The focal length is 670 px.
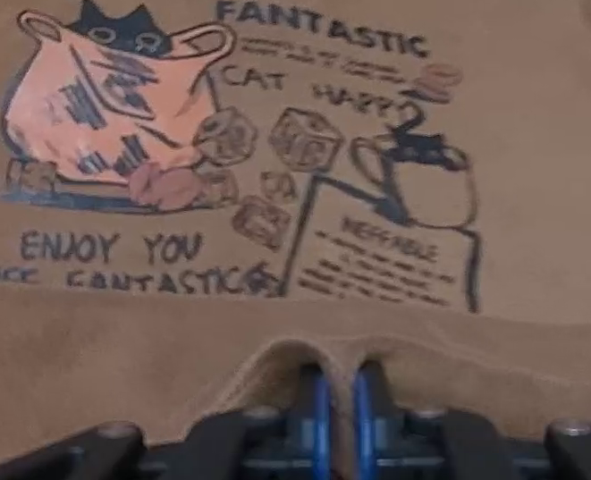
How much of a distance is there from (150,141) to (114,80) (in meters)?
0.030

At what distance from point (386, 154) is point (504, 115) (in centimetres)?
8.7

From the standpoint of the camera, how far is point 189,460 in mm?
87

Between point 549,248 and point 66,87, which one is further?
point 549,248

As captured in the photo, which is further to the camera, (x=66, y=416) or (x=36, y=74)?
(x=36, y=74)

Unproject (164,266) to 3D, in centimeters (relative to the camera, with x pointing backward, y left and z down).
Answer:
(-21.4, 4.3, 0.9)

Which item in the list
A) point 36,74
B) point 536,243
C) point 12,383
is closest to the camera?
point 12,383

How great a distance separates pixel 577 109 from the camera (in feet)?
1.153

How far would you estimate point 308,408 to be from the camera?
11.6 cm

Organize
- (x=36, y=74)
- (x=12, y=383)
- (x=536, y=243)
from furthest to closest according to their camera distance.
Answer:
(x=536, y=243), (x=36, y=74), (x=12, y=383)

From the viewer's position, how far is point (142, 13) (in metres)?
0.263

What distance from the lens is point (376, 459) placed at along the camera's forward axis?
98mm

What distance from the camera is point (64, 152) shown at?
0.723 ft

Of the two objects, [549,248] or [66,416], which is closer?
[66,416]

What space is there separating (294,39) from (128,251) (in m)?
0.135

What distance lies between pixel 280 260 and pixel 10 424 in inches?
4.32

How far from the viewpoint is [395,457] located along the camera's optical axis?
97 mm

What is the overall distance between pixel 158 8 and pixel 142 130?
0.217ft

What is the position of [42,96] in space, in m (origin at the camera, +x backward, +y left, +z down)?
(-0.226, 0.094, -0.052)

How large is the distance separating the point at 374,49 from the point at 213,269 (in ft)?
0.494

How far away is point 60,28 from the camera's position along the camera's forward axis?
0.793 ft

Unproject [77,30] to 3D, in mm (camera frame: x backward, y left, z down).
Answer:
(-245, 88, -83)

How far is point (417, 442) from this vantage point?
0.335ft
